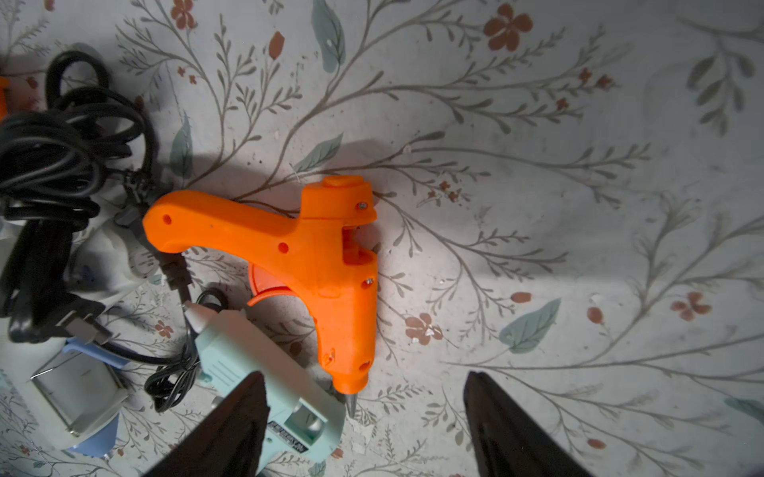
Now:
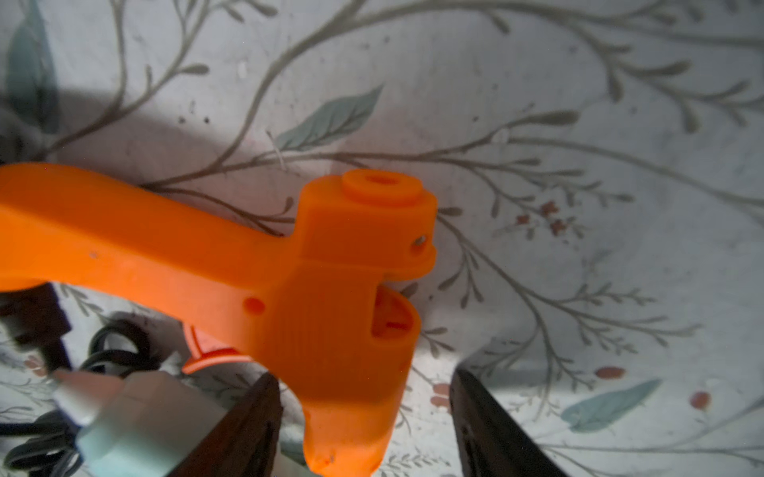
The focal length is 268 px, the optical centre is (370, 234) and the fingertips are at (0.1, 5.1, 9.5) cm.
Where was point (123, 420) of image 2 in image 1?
[218, 329]
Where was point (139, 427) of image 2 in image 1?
[226, 332]
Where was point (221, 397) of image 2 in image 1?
[272, 338]
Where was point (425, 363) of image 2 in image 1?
[396, 302]
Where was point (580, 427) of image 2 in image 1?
[516, 347]
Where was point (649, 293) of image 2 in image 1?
[524, 233]
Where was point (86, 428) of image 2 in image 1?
[199, 333]
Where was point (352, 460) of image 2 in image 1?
[346, 356]
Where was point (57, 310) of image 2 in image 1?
[186, 270]
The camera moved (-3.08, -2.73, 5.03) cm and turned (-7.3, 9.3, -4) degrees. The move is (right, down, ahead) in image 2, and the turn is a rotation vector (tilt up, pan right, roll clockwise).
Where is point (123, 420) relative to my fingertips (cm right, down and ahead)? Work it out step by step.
Match in image 1: (218, 329)
Lens distortion: small
Corrected for the turn = (218, 329) rotated by (7.3, -9.3, 4) degrees = (155, 288)
Parallax in y = 288 - 420 = -132 px
Pixels from centre = 288 - 234 = 54 px
Depth = (focal length * move down - pixels from centre * move ahead) / parallax = (268 * (-2.73) - 54 * 5.03) / (-132) = (-731.64 - 271.62) / (-132) = -1003.26 / (-132) = 7.6 cm
Right of the camera ~ -7.0 cm
Down from the camera ~ 4.9 cm
From the fingertips = (right, down, depth) - fingertips = (-7.0, 4.9, 7.6) - (0.1, 5.1, 9.5) = (-7.1, -0.2, -1.9) cm
Between the fingers? no
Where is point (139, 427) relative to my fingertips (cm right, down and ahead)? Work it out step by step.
Match in image 1: (226, 332)
Lens distortion: small
Corrected for the turn = (226, 332) rotated by (7.3, -9.3, 4) degrees = (165, 291)
Parallax in y = 291 - 427 = -136 px
Pixels from centre = 291 - 234 = 57 px
Depth = (focal length * move down - pixels from centre * move ahead) / parallax = (268 * (-2.73) - 57 * 5.03) / (-136) = (-731.64 - 286.71) / (-136) = -1018.35 / (-136) = 7.5 cm
Right of the camera ~ -6.5 cm
Down from the camera ~ 5.1 cm
From the fingertips = (right, down, depth) - fingertips = (-6.5, 5.1, 7.5) - (0.1, 5.1, 9.5) = (-6.6, 0.0, -2.0) cm
Between the fingers? no
